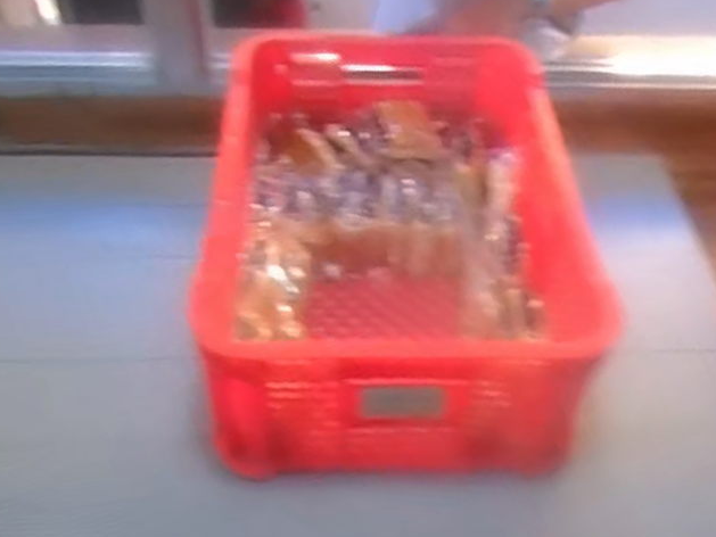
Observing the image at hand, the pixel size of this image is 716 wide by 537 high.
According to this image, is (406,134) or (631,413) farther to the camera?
(406,134)

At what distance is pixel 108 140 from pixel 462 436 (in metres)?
0.638

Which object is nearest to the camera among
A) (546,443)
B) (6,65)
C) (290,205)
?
(546,443)

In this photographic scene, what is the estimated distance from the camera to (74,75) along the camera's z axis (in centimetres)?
105.0

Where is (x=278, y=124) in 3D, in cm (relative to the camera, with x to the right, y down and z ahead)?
(-10.0, -18.1, 101.0)

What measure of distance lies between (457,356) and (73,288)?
501 mm

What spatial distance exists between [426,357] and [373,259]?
29.4 centimetres

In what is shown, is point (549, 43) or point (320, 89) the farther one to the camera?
point (549, 43)

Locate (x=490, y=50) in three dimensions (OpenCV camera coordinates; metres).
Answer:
(0.162, -0.267, 0.974)

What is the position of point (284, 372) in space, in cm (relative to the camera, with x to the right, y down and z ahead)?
(-6.1, 8.6, 66.6)

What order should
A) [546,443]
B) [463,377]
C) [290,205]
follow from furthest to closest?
[290,205] > [546,443] > [463,377]

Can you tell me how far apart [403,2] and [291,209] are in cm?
58.5

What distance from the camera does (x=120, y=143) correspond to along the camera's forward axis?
3.575 ft

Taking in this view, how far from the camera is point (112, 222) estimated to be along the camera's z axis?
3.312 ft

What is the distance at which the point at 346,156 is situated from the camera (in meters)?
0.984

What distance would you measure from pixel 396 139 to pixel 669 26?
617mm

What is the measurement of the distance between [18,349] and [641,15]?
1.032m

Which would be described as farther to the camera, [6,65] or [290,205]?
[6,65]

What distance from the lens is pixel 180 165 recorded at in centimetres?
108.8

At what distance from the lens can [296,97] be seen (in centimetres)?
100.8

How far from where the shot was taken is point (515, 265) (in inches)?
33.35

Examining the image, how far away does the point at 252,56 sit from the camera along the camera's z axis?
93.5 centimetres

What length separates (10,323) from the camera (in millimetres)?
895
